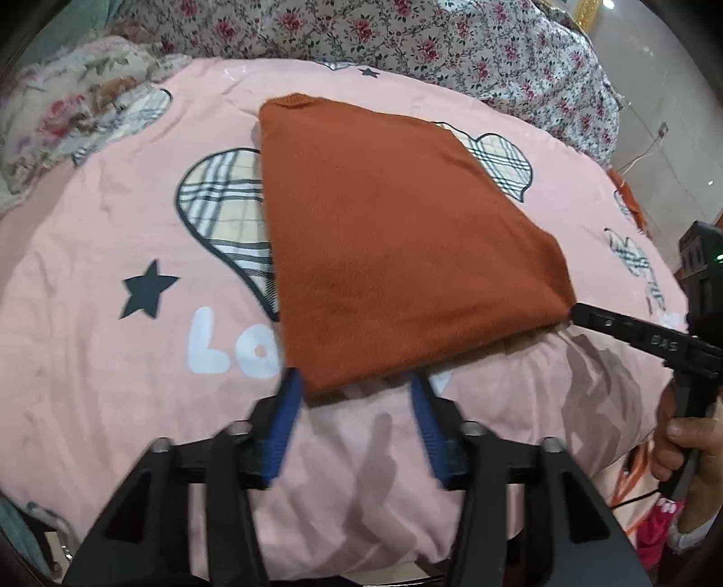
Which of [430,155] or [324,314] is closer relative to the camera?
[324,314]

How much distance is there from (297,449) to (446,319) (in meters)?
0.10

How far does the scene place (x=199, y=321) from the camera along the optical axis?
142 millimetres

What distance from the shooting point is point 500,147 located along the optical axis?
39.1cm

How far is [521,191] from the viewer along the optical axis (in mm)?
328

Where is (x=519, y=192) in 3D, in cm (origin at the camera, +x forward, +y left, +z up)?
(32.4, -23.3, 15.7)

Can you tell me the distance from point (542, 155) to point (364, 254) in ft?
1.76

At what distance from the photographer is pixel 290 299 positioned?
13.9 cm

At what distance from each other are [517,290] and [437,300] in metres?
0.07

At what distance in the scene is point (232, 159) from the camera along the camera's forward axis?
230 mm

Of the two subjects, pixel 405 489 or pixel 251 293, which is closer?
pixel 405 489

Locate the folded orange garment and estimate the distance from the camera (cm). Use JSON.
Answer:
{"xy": [397, 244], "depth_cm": 16.4}

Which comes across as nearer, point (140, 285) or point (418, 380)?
point (418, 380)

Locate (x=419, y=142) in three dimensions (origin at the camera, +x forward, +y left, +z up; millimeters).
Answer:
(260, -68, 174)

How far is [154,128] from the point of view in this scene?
0.24 m

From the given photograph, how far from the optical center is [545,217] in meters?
0.30

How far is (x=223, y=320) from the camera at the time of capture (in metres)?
0.15

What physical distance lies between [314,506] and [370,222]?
0.17 meters

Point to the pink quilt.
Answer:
(112,375)

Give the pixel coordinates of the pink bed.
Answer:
[112, 217]
